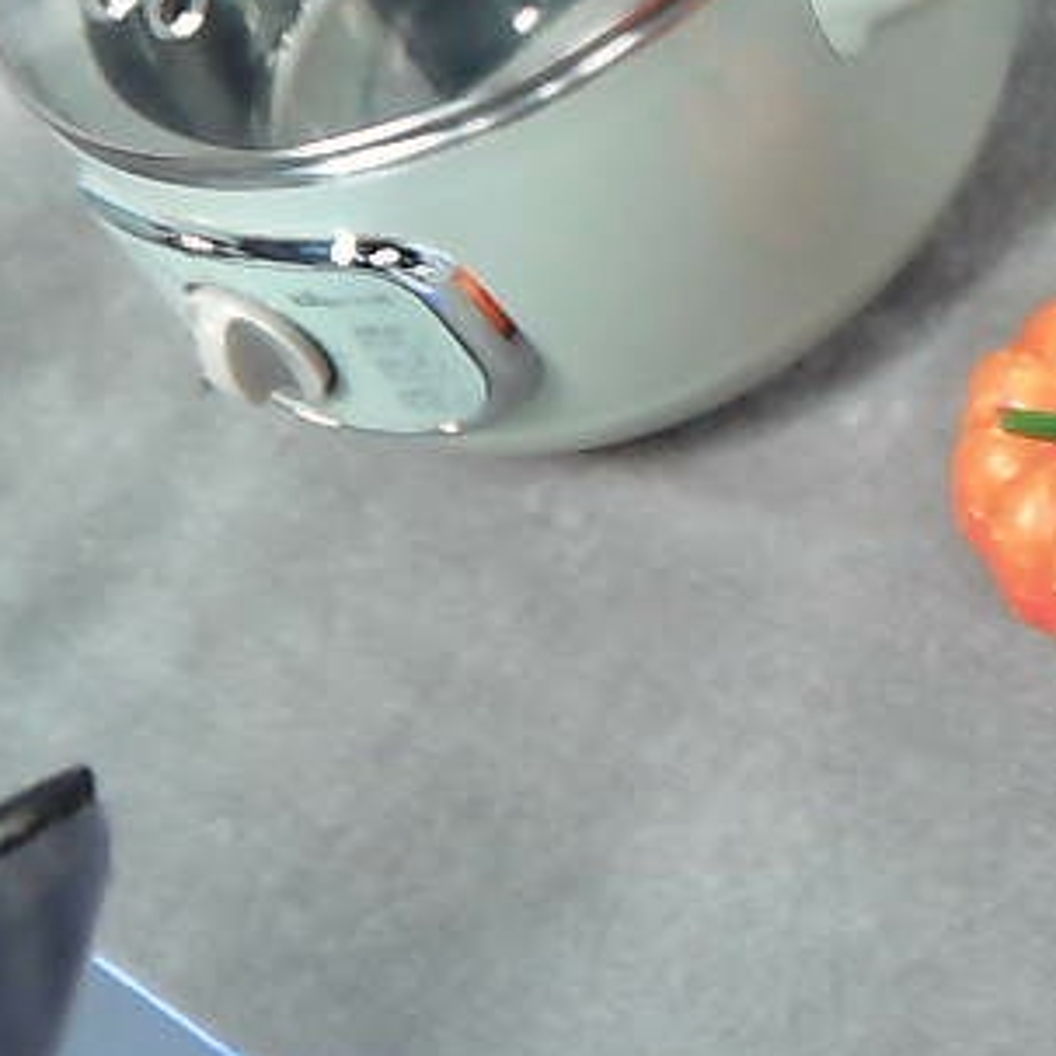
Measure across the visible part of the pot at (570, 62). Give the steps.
Actual size ≈ 24.8 cm
Edge pixels: (5, 62), (1008, 62)
Apparent size = 1008 - 5 = 1003 px
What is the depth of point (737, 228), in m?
0.352
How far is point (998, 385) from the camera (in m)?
0.342
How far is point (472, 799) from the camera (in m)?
0.394
